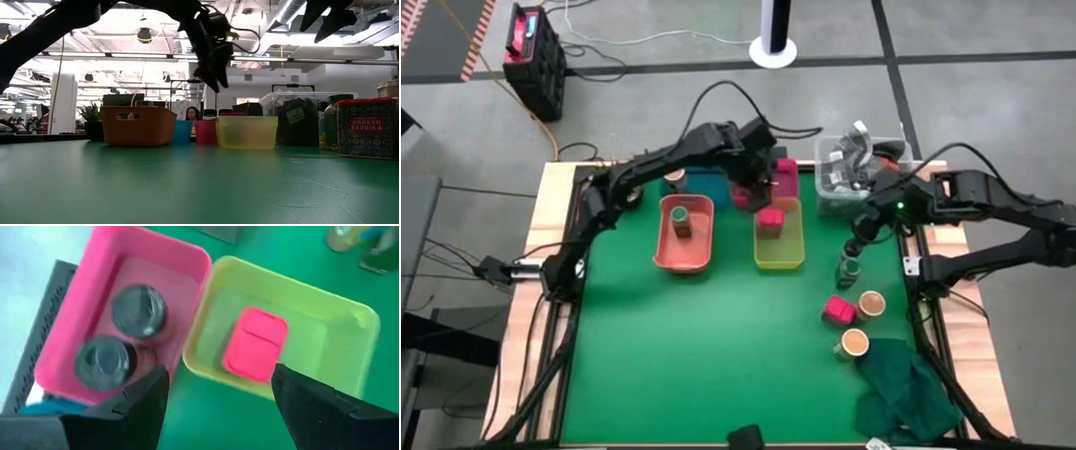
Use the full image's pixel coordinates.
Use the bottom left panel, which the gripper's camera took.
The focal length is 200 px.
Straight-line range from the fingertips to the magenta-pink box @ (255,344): 89 millimetres.
